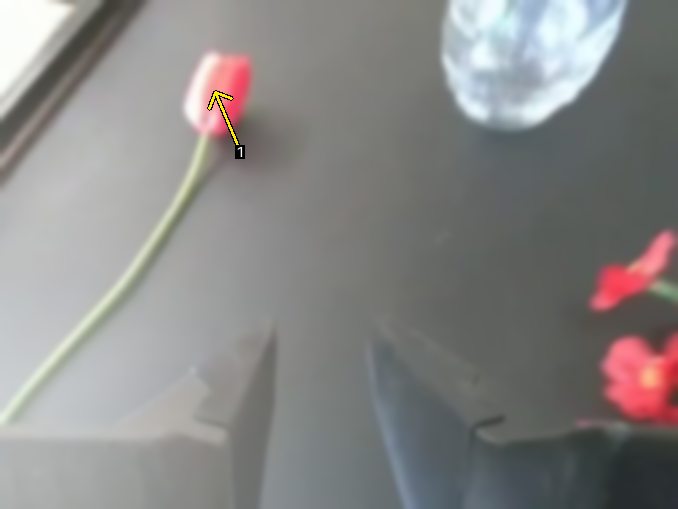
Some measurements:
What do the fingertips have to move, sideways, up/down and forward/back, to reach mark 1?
4.9 cm to the left; 5.5 cm up; 17.1 cm forward
